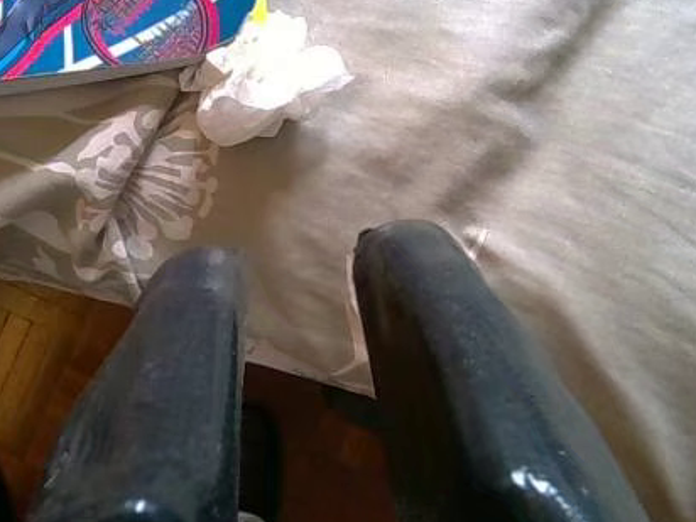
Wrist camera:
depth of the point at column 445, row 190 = 21.1 cm
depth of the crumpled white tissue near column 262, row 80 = 19.6 cm
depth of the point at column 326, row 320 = 22.4 cm
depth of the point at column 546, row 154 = 20.8 cm
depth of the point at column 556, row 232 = 20.8 cm
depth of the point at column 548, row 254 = 20.9 cm
